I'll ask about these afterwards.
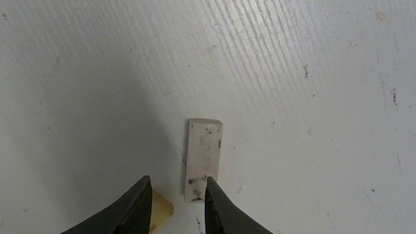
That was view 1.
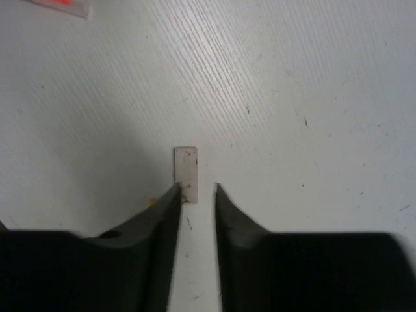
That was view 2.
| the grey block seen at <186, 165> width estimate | 2.1 cm |
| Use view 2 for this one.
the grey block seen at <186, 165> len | 5.3 cm |
